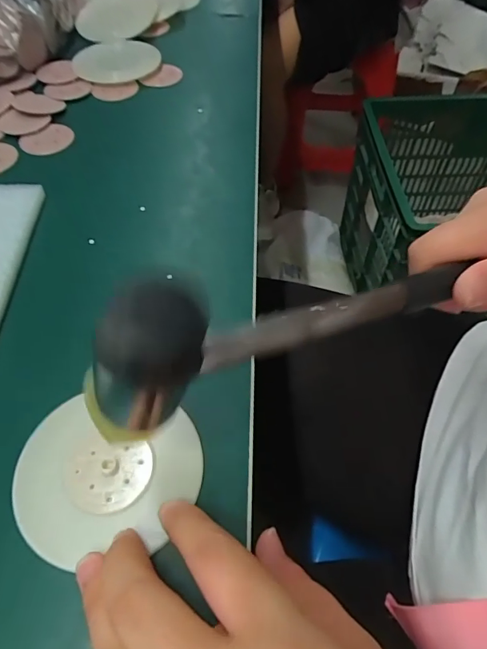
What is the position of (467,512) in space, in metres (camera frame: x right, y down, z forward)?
(0.141, 0.119, 0.275)

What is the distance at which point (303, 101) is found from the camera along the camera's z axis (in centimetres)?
144.7

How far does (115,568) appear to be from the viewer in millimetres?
156

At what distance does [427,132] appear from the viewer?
1.07 meters

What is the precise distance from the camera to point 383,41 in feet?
3.48

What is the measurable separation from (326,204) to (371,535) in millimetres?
1223

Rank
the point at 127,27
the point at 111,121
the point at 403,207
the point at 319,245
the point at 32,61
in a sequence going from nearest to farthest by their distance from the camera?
the point at 111,121
the point at 32,61
the point at 127,27
the point at 319,245
the point at 403,207

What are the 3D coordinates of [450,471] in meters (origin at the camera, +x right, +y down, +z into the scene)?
(0.144, 0.102, 0.303)

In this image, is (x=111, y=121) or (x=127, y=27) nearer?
(x=111, y=121)

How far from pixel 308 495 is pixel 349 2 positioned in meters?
0.98

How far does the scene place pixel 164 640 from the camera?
13.2 cm

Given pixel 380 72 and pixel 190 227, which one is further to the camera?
pixel 380 72

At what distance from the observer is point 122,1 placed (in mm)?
526

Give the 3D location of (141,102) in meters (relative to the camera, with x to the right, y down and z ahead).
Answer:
(-0.094, -0.205, 0.402)

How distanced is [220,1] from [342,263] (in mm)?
686

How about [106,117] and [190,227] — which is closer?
[190,227]

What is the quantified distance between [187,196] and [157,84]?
17.2 cm

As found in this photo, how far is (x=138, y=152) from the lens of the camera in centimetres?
35.2

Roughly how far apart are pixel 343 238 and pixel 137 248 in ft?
3.55

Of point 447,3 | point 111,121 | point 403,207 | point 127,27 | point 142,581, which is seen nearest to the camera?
point 142,581

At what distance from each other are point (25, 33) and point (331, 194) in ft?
3.75

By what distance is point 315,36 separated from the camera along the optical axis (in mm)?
950

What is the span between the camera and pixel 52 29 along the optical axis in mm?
445
